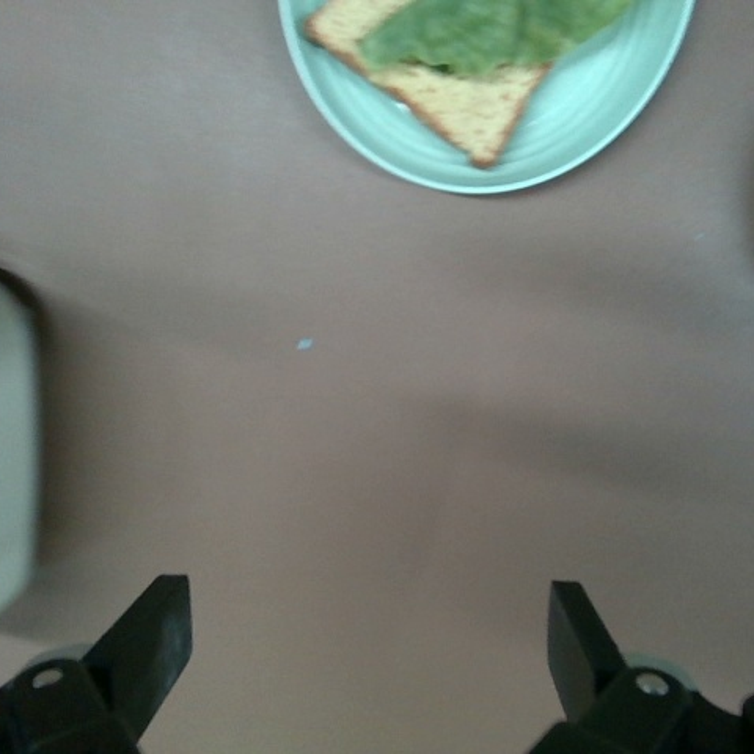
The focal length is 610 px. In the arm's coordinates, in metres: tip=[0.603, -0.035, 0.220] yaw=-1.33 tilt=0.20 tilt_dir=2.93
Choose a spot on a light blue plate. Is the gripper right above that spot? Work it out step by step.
Light blue plate: pixel (600, 85)
Where the gripper would land: (422, 390)
Offset right in the image ≈ 0.094 m
Offset up in the image ≈ 0.168 m
Image right, in the arm's axes = (cos(yaw), sin(yaw)) = (cos(-1.33), sin(-1.33)) = (0.238, -0.971)
Image up, in the arm's axes = (-sin(yaw), cos(yaw)) = (0.971, 0.238)
Move = offset right · image right + offset up · image up = 0.094 · (0.238, -0.971) + 0.168 · (0.971, 0.238) = (0.185, -0.051) m
Goal = tip + move = (0.603, -0.035) + (0.185, -0.051) = (0.788, -0.086) m
Length of the move = √(0.185² + (-0.051)²) = 0.192 m
Lined up (within 0.02 m)? 0.192 ≥ 0.02, so no
